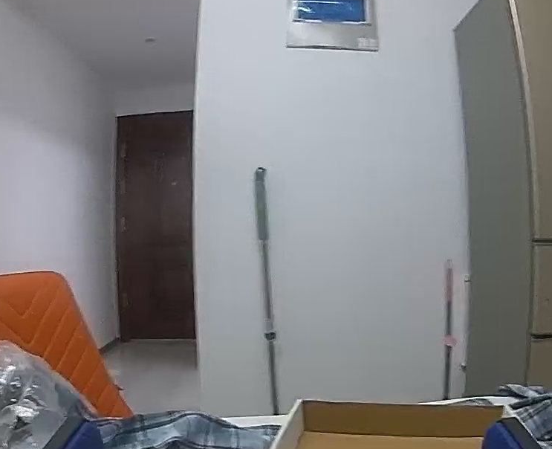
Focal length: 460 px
How far from the camera would you say the plastic bag at (4, 396) is? Answer: 0.28 m
Could you estimate how far the mop at (267, 287) is from the camera? Answer: 1.53 m
how far away is pixel (238, 131) from the camera in this shot Answer: 1.56 m
Can you tell how far pixel (148, 168) is from the camera? Answer: 4.25 m
am i right that pixel (350, 442) is further from camera than the orange chair at (33, 328) Answer: no
